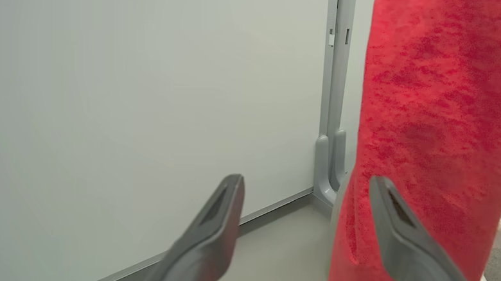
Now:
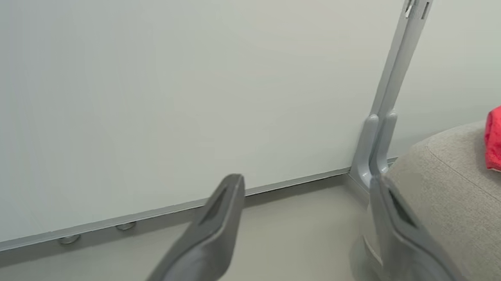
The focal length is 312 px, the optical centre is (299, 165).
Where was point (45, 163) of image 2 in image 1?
[12, 245]
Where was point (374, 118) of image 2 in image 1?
[324, 138]
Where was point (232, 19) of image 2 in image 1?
[168, 80]
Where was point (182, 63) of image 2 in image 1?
[128, 127]
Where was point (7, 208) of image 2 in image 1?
out of view
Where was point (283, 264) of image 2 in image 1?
out of view
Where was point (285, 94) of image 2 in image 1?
[233, 135]
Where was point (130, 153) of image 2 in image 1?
[94, 219]
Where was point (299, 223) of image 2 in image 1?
[273, 250]
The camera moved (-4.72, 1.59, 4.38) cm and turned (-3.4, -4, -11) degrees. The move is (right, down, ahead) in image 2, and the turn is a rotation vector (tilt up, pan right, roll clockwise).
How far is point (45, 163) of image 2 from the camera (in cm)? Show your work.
Same point in image 1: (12, 245)
Lens distortion: too large to triangulate
Depth: about 46.6 cm
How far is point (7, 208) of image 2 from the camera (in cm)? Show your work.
Same point in image 1: out of view, so can't triangulate
Depth: about 47.5 cm
